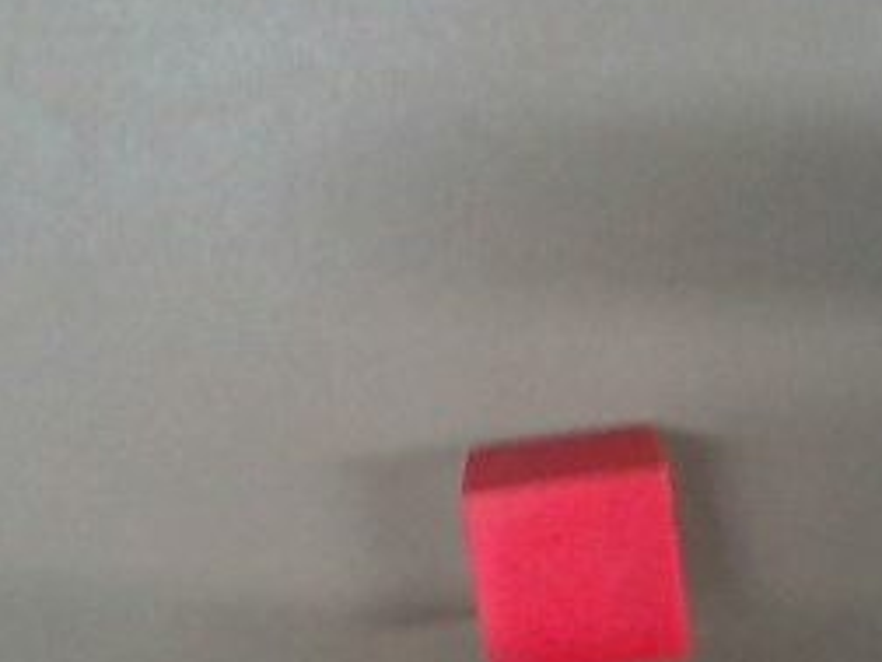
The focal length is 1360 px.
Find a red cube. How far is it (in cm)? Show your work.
Location: (572, 516)
Opposite edges: (473, 567), (677, 539)
Size in the image = √((677 - 473)² + (567 - 539)²) = 206 px
Real size ≈ 3.4 cm
Depth = focal length × real size / size in the image = 1360 × 3.4 / 206 = 22.4 cm
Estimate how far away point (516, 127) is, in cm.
24.1
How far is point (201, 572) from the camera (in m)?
0.27
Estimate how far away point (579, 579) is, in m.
0.23
